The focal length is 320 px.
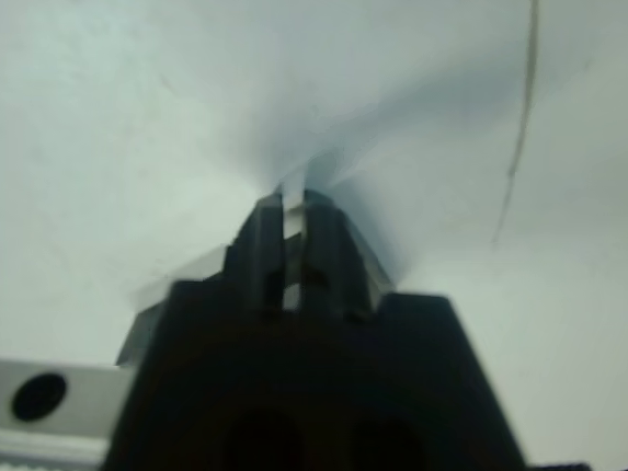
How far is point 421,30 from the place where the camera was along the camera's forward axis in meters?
0.086

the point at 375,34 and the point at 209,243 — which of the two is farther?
the point at 209,243

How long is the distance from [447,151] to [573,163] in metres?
0.046

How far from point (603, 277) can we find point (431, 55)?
13.9 cm

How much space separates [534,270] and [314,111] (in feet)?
0.398

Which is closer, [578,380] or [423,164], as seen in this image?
[423,164]

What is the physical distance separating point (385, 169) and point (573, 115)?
5.9cm

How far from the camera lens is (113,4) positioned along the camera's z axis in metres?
0.076

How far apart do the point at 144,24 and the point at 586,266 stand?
192 millimetres

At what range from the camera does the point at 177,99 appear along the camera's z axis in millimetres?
92

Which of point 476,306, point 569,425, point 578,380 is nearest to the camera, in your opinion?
point 476,306

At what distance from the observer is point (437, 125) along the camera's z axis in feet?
0.339

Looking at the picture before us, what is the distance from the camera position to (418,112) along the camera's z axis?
100 millimetres

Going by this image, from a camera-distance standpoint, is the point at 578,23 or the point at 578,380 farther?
the point at 578,380

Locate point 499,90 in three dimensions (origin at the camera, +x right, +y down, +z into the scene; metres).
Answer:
(0.054, -0.043, 0.098)

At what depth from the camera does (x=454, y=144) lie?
0.108m

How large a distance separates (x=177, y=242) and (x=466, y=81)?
0.374ft

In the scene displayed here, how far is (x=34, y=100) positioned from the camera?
0.088 m

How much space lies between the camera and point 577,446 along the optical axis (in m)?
0.307

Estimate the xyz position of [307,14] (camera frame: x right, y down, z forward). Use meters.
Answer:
(-0.002, -0.057, 0.082)

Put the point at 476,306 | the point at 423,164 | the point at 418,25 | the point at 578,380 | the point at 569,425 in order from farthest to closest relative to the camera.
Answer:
the point at 569,425 → the point at 578,380 → the point at 476,306 → the point at 423,164 → the point at 418,25

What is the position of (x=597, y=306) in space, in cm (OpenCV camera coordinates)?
(14.2, 3.5, 16.9)

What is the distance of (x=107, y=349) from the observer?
0.553 ft
